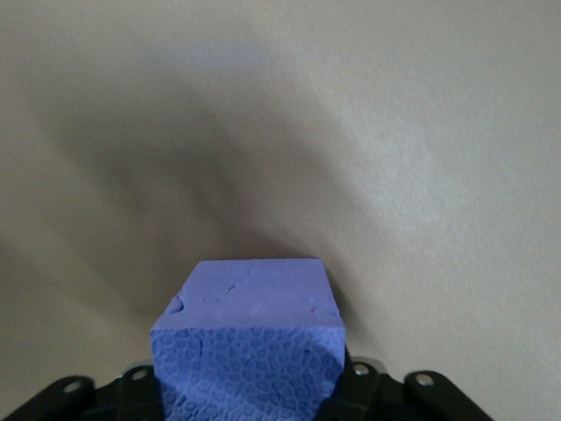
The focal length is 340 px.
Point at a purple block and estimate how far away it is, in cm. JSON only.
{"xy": [248, 341], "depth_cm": 10.1}
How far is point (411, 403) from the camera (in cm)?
10.2
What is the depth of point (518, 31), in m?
0.133
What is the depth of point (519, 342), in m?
0.156
